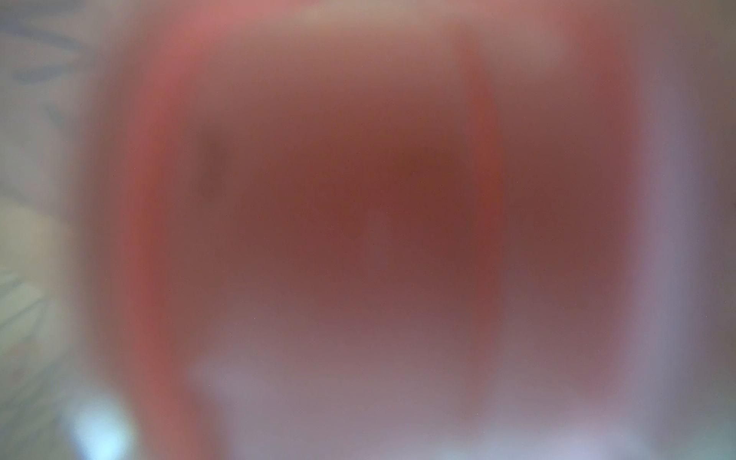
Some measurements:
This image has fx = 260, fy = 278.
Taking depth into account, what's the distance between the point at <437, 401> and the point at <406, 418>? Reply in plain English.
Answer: Roughly 0.9 cm.
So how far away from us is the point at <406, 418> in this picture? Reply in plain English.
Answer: 6.5 cm or so.
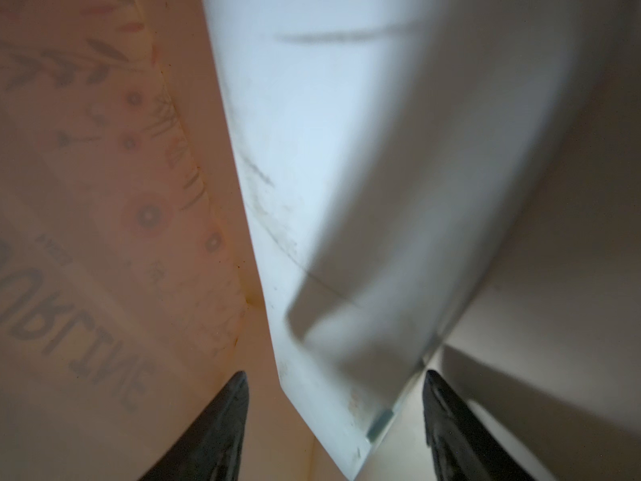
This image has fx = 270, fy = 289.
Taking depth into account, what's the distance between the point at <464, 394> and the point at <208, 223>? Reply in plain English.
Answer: Roughly 20.7 cm.
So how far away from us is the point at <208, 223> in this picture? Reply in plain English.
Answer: 22.8 cm or so.
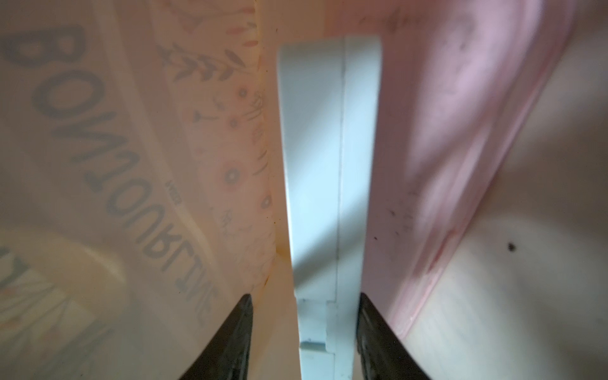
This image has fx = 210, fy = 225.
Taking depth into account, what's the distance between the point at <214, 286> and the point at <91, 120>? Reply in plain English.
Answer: Roughly 14.5 cm.
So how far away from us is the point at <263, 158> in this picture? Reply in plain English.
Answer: 21.7 cm or so.
